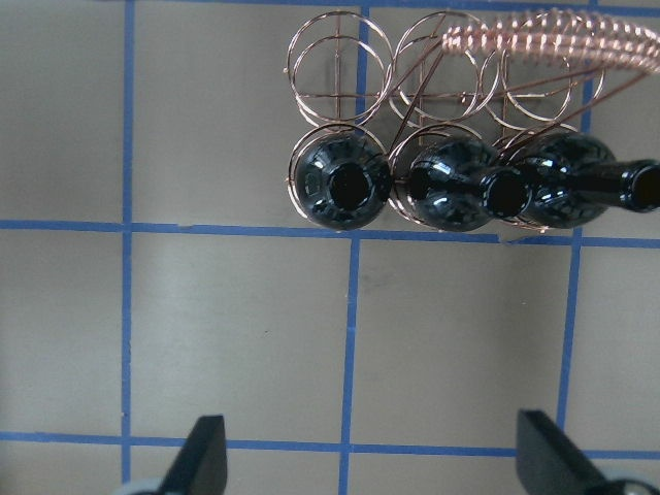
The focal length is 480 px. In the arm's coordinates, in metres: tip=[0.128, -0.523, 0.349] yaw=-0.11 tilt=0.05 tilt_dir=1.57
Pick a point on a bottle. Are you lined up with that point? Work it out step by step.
Bottle: pixel (575, 177)
Spot straight below the gripper: (346, 288)
Offset right in the image: about 0.149 m
Offset up in the image: about 0.095 m
Image right, in the arm's axes = (cos(yaw), sin(yaw)) = (cos(-0.11), sin(-0.11)) = (0.994, -0.110)
Image up, in the arm's axes = (-sin(yaw), cos(yaw)) = (0.110, 0.994)
Move = offset right * image right + offset up * image up = 0.149 * (0.994, -0.110) + 0.095 * (0.110, 0.994) = (0.159, 0.078) m
Target = tip + move = (0.128, -0.523) + (0.159, 0.078) = (0.287, -0.445) m
Distance to move = sqrt(0.159^2 + 0.078^2) = 0.177 m
Lined up (within 0.02 m)? 0.177 >= 0.02, so no
